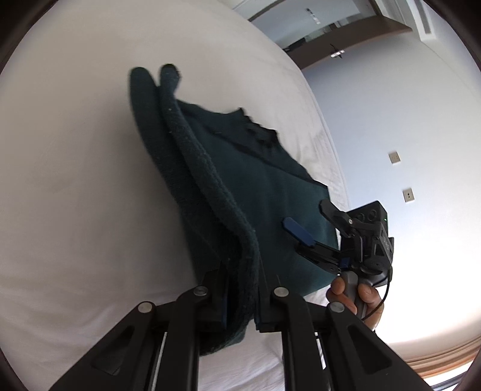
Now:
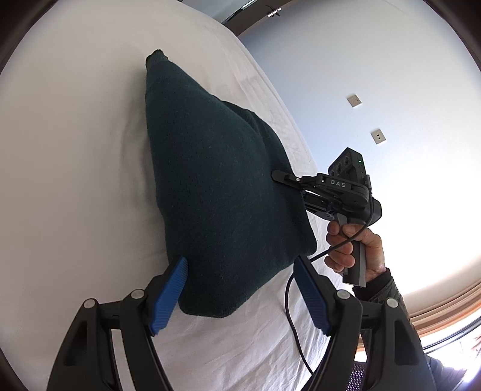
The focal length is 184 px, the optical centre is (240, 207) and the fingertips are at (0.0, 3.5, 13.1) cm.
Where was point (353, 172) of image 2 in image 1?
[378, 229]
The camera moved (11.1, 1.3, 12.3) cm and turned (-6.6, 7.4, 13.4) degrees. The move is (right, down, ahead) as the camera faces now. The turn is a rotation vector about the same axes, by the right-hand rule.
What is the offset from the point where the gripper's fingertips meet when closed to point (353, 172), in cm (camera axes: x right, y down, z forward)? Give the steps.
Same point in image 1: (378, 229)
Lens distortion: too large to triangulate
Depth ≈ 24.3 cm
Right of the camera ≈ 17.6 cm
Down from the camera ≈ -5.5 cm
From the fingertips = (right, down, depth) - fingertips = (17.6, -5.5, 24.3) - (0.0, 3.5, 13.1) = (17.6, -9.0, 11.2) cm
Would the fingertips close on that exact spot? no
